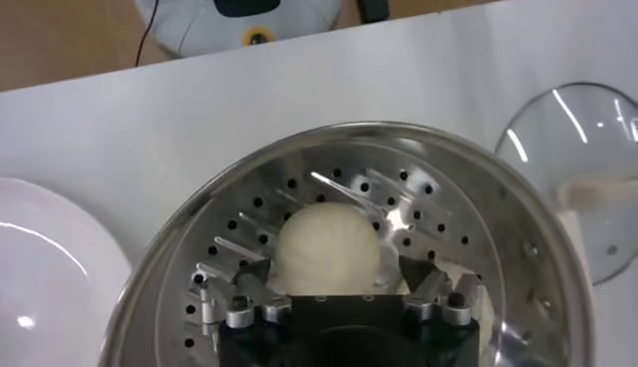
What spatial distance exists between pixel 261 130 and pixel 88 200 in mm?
202

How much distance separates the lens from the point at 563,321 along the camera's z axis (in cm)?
22.4

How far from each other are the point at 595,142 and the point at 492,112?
0.546ft

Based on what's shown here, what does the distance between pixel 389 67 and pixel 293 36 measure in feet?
1.827

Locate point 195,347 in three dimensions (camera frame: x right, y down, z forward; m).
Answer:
(-0.094, 0.118, 0.245)

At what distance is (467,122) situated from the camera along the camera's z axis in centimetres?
42.4

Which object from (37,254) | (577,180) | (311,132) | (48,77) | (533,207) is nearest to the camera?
(311,132)

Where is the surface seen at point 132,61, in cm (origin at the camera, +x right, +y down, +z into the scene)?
(-61.3, -41.4, 105.3)

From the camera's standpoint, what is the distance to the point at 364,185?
25.8 centimetres

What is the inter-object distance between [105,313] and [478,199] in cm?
39.2

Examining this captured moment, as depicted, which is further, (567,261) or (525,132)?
(525,132)

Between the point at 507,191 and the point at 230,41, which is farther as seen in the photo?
the point at 230,41

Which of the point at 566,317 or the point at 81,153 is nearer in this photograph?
the point at 566,317

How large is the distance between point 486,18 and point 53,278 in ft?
1.943

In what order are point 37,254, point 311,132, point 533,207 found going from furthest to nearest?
point 37,254, point 533,207, point 311,132

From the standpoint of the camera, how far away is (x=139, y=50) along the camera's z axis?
1054 mm

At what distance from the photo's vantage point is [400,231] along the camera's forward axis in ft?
0.860

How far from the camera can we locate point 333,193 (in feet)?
0.815

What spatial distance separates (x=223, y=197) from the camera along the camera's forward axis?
0.750 ft

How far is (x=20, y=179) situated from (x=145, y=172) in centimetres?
12.1

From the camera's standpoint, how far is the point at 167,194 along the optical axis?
366 mm

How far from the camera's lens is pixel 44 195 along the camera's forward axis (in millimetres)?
325

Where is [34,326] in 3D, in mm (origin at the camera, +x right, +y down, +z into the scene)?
(-306, 146, 346)
